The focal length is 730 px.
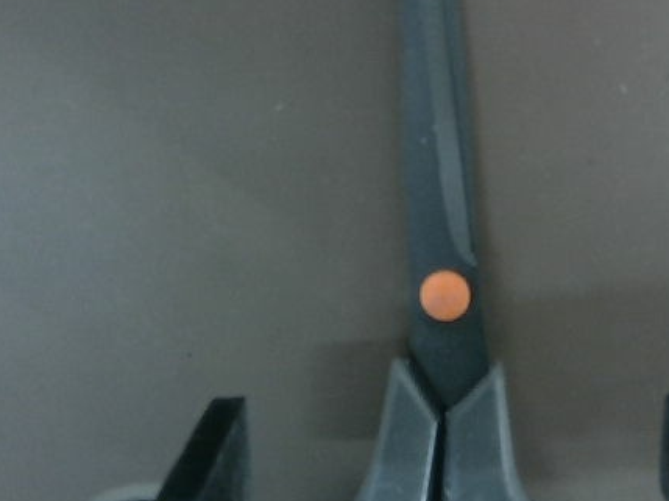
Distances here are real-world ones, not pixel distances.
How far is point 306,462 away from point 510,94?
9.0cm

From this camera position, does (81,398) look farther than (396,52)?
Yes

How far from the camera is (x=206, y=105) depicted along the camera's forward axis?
15.3 centimetres

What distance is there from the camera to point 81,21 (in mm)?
155

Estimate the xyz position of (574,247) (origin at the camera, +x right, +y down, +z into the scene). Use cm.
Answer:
(4.8, -0.1, 14.3)

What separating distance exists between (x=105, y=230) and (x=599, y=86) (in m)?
0.107

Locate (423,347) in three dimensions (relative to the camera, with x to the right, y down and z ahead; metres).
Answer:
(0.018, 0.020, 0.148)

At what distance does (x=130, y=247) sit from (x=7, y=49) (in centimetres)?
4.9

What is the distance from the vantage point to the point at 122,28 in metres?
0.154

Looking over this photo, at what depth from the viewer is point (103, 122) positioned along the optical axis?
15.8 centimetres

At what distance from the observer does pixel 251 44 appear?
0.149 metres

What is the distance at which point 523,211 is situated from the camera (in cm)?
14.4

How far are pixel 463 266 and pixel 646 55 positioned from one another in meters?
0.054

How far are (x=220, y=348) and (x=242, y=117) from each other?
0.164 ft

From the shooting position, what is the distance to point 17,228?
0.546 feet

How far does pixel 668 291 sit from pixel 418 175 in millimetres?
55

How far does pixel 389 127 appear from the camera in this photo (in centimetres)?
14.6

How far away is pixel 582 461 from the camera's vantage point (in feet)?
0.493

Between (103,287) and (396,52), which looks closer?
(396,52)

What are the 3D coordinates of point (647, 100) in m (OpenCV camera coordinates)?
(0.060, -0.029, 0.135)
